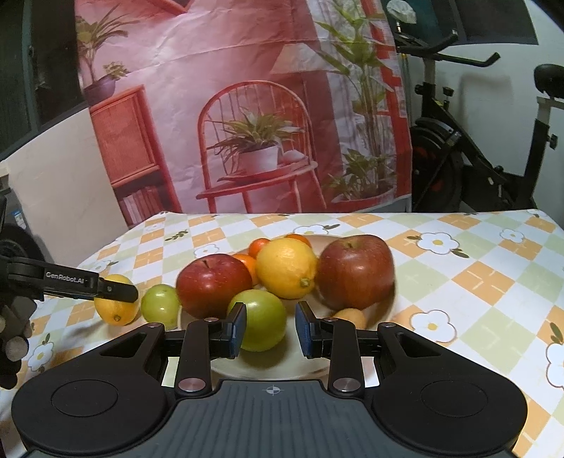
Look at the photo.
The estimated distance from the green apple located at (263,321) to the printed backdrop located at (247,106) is 0.834 m.
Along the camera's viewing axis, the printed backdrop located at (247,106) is 0.802 m out.
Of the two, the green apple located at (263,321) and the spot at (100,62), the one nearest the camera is the green apple located at (263,321).
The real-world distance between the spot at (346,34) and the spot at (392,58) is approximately 0.244 m.
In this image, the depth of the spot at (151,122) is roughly 0.725 m.
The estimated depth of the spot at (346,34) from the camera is 0.761 m.
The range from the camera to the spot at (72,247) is 1.052 m.
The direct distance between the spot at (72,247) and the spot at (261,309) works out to 1.340 m.
